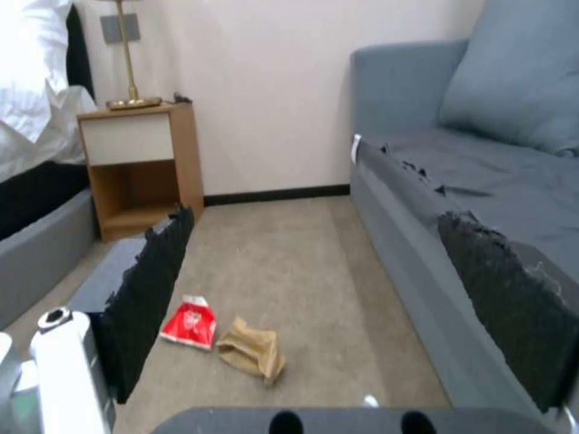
the spot at [122, 157] depth (from camera) ... 4.1 feet
the spot at [379, 290] to the spot at [256, 298] dist ... 1.3 feet
range to the spot at [379, 290] ... 3.1 feet
distance the spot at [268, 110] to the spot at [382, 69] ... 1.9 feet
the spot at [268, 110] z distance from camera ... 5.1 feet
the spot at [122, 62] z distance from camera ... 4.8 feet
the spot at [170, 97] distance to camera ... 5.0 feet
